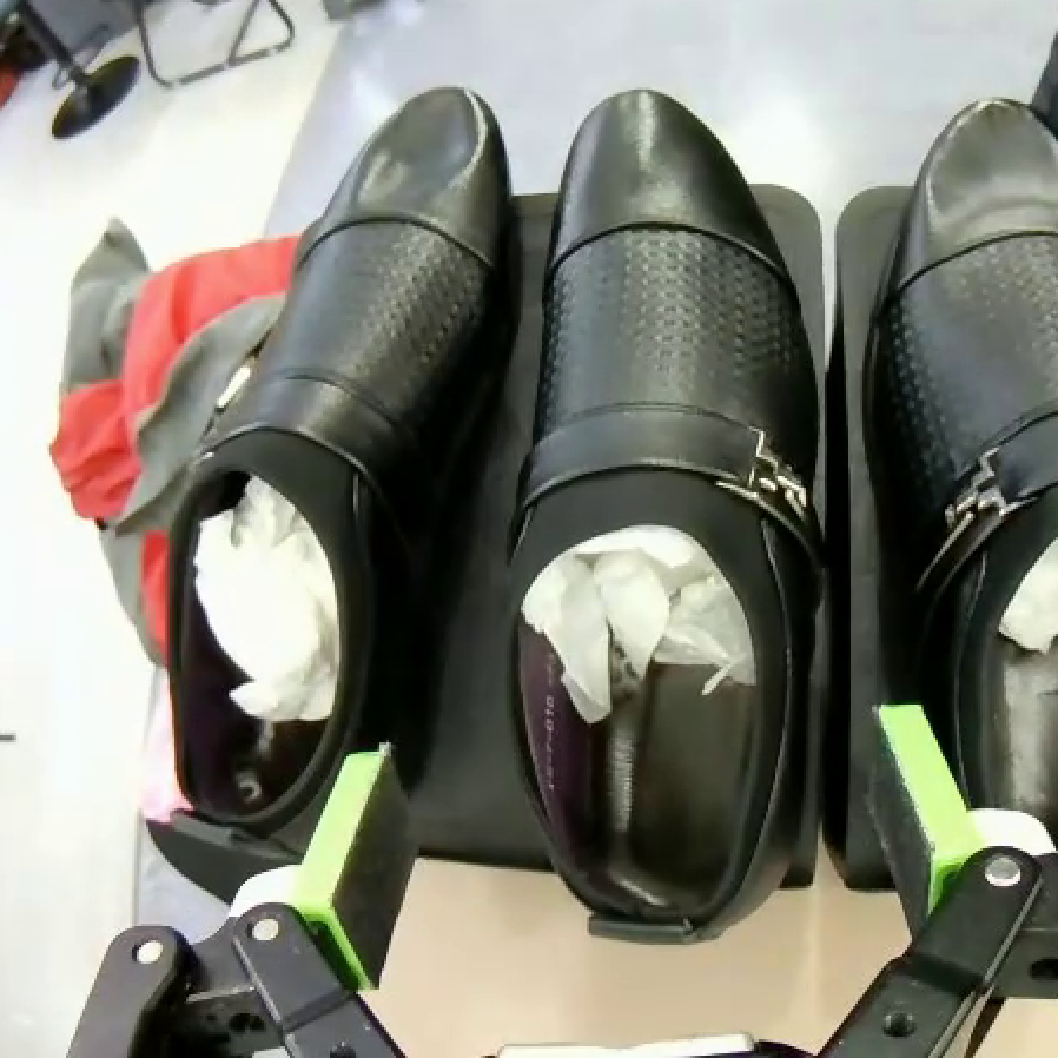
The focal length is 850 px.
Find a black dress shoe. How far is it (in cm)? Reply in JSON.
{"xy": [677, 375], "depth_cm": 22.6}
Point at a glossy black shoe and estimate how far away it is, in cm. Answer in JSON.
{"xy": [352, 415], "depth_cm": 23.9}
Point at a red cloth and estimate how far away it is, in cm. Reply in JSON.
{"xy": [196, 291], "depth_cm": 62.4}
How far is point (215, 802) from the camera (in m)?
0.219
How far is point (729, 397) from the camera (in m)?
0.225
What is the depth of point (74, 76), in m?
2.090
